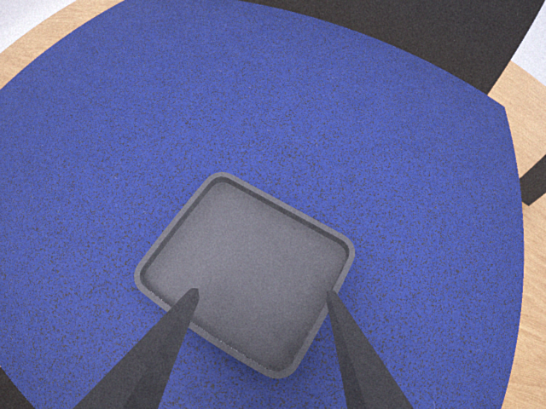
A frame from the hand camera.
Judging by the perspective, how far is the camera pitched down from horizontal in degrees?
61
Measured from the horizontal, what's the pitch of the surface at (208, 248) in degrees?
0
